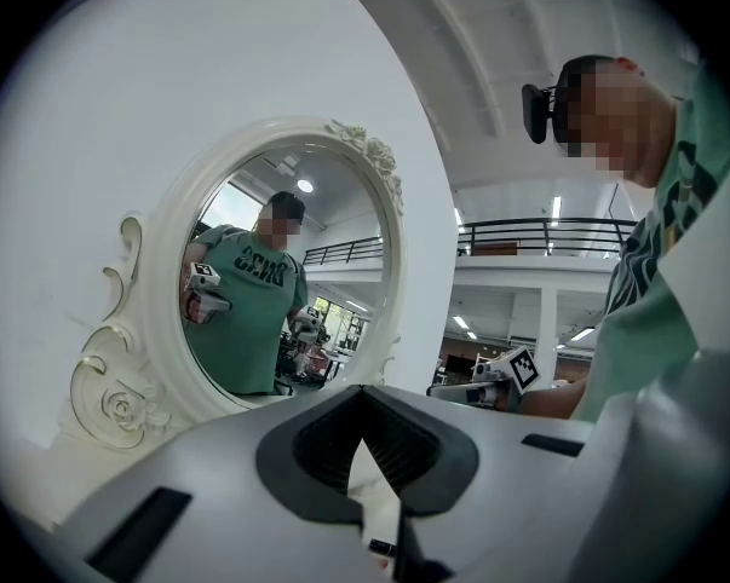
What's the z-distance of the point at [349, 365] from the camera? ~17.5 in
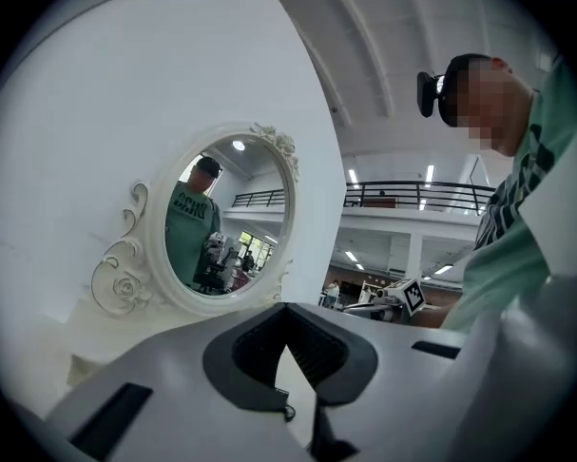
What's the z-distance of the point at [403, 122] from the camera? ~119.9 in
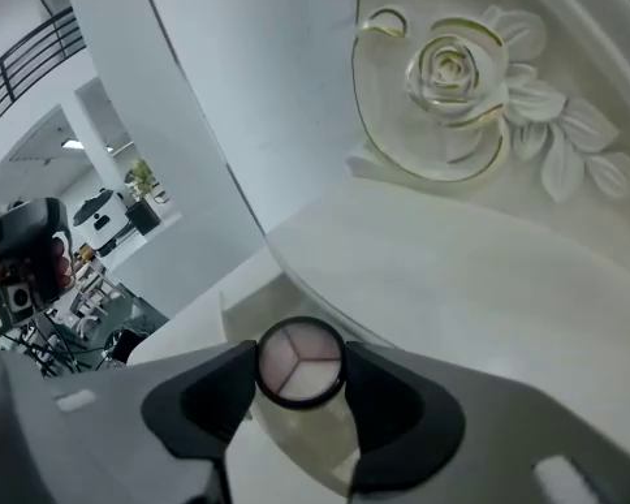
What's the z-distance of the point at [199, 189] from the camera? ~24.8 in
